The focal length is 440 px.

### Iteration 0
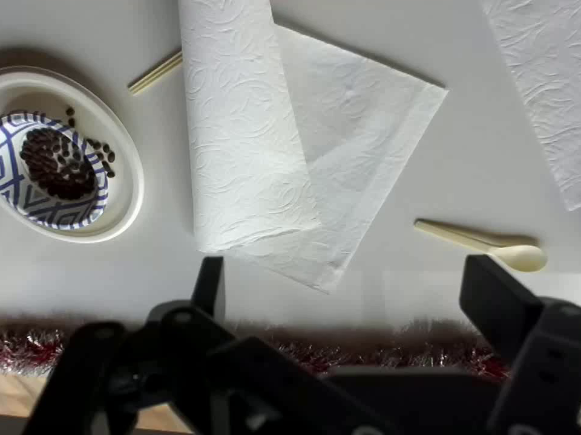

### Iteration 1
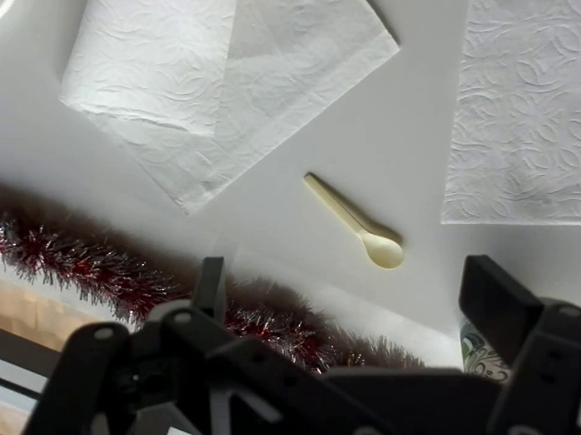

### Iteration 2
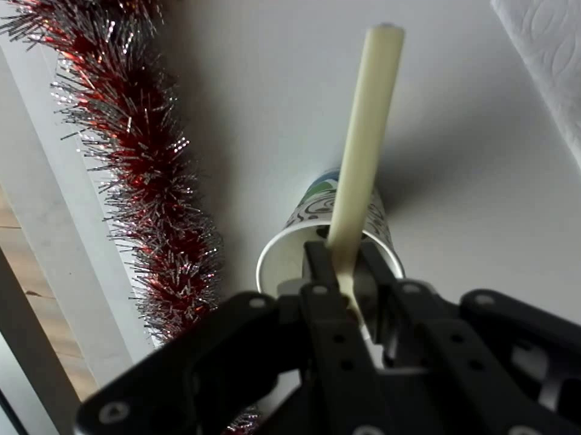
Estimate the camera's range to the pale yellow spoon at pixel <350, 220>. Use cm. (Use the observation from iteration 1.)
48.1cm
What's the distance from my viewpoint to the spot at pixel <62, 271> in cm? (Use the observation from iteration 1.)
55.1cm
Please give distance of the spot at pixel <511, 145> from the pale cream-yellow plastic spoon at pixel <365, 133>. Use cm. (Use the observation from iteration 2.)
22.3cm
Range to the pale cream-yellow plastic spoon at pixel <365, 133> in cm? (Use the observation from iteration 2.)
13.9cm
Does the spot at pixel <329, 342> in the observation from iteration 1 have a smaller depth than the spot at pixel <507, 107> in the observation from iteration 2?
No
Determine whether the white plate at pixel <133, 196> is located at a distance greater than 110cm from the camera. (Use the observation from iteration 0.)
No
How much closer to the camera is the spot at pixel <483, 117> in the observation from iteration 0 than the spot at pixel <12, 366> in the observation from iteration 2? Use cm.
6.9cm
